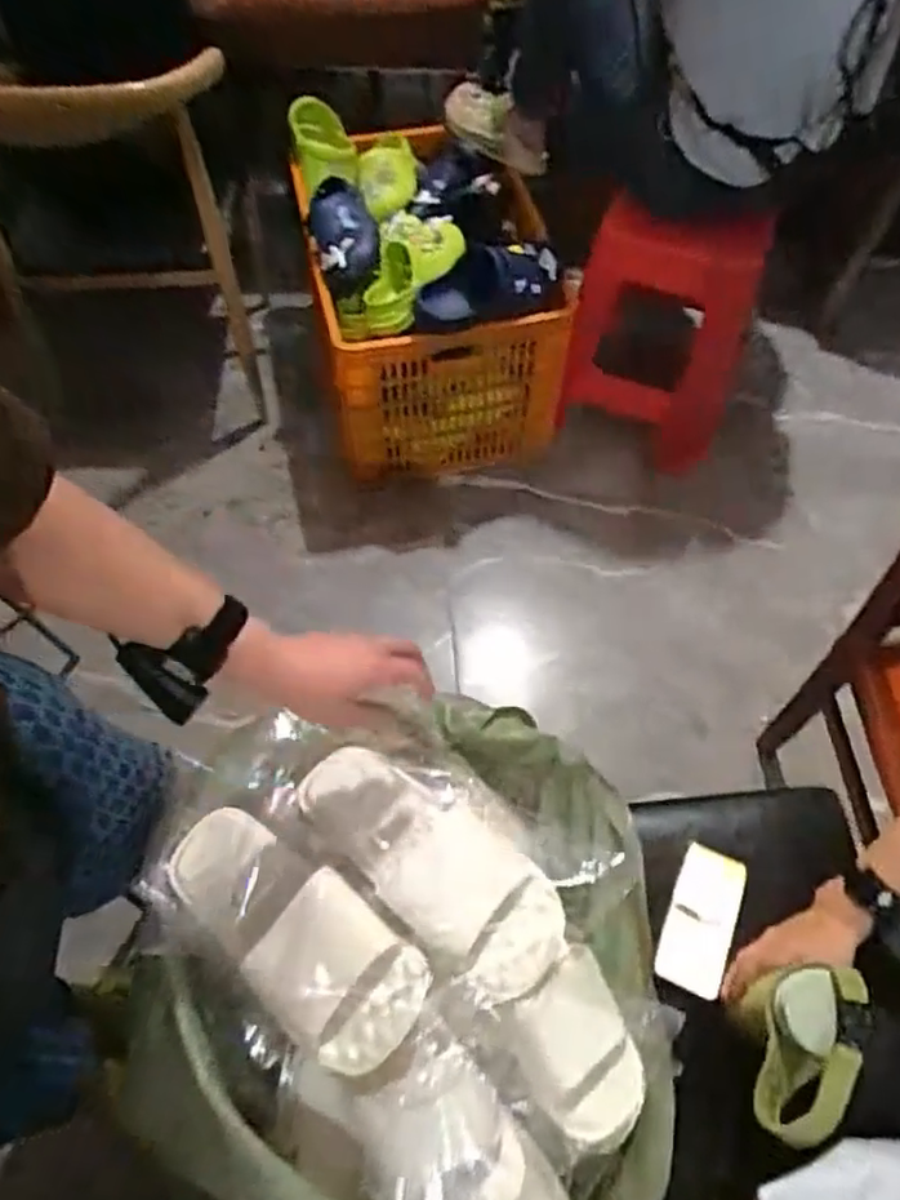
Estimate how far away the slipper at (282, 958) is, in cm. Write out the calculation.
Opposite edges: (186, 832), (404, 1041)
Real size across the line of sight ≈ 25.0 cm
Size in pixels = √((404 − 186)² + (1041 − 832)²) = 302 px
Focal length ≈ 810 px
Depth = focal length × real size / size in pixels = 810 × 25.0 / 302 = 67.1 cm
